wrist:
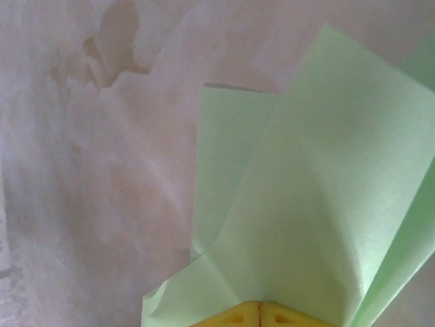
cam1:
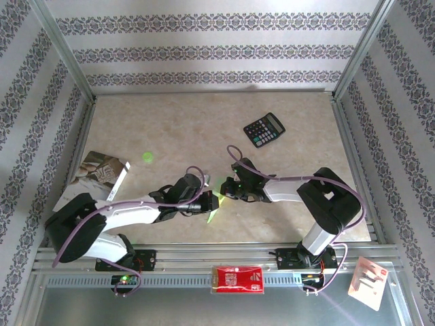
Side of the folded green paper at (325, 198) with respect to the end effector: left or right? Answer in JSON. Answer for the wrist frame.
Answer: {"result": "right"}
